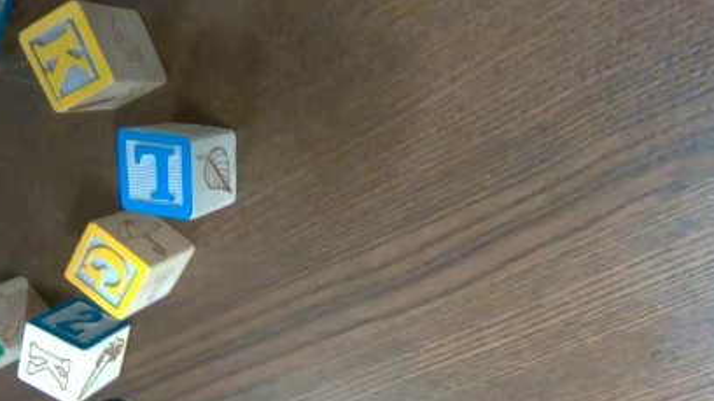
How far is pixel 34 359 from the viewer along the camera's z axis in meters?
0.254

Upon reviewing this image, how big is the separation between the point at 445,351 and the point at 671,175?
4.22 inches

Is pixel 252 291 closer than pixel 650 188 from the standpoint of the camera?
No

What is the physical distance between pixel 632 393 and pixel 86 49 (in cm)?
23.5

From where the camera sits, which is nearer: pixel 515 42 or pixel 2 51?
pixel 515 42

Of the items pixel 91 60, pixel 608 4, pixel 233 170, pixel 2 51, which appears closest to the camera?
pixel 608 4

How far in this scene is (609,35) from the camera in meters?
0.183

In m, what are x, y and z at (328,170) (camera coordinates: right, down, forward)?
(-0.010, -0.011, 0.225)

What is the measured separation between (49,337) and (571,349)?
8.42 inches

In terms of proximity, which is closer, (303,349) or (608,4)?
(608,4)

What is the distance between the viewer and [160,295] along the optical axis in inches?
9.95

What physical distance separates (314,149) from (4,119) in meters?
0.149

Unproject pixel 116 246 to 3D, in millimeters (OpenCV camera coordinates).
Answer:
(-91, 18, 226)

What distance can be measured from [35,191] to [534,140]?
22.3cm

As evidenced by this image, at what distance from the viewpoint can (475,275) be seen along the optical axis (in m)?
0.214

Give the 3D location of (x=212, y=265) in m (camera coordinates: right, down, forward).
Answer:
(-0.061, 0.028, 0.251)

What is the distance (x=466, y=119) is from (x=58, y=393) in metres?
0.209

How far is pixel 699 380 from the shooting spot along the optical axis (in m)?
0.194

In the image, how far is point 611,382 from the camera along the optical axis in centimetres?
20.5

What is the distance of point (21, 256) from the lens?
28.6cm

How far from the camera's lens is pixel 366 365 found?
0.237 metres

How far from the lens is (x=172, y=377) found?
0.272 m

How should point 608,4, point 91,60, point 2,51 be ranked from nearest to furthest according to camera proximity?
point 608,4 < point 91,60 < point 2,51
